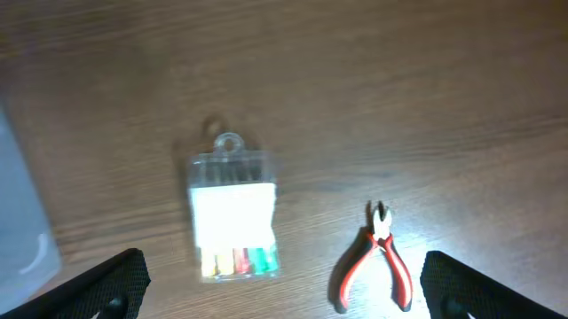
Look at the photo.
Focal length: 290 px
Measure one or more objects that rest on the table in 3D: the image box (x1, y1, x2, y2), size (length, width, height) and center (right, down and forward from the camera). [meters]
clear plastic case: [187, 133, 280, 282]; [0.132, 0.074, 0.033]; [-0.043, 0.045, 0.247] m

